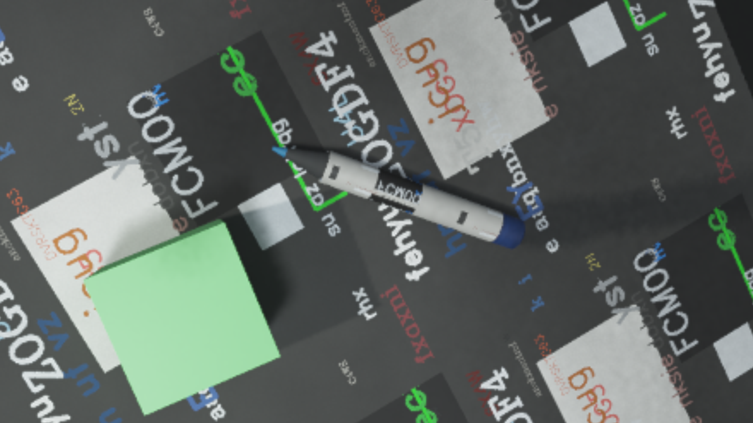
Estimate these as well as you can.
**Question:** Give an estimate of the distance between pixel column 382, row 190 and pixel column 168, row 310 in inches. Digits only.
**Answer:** 3.7

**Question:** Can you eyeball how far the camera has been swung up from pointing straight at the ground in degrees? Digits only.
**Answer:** 14

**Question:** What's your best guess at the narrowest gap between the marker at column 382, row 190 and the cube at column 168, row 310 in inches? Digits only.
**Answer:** 1.3

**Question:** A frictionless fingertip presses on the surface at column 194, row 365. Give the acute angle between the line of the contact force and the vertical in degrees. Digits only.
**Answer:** 0

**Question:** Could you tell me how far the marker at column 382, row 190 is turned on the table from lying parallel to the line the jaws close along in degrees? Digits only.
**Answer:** 17

